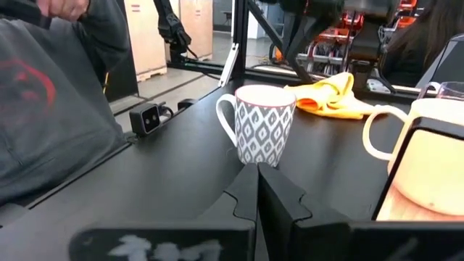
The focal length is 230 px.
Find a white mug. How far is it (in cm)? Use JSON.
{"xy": [263, 102], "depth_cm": 29.9}
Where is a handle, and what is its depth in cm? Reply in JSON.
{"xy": [386, 109], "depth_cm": 25.0}
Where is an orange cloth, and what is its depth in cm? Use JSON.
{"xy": [326, 98], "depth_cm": 54.7}
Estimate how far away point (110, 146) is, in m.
0.692
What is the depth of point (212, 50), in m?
4.437
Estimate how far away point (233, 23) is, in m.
0.708
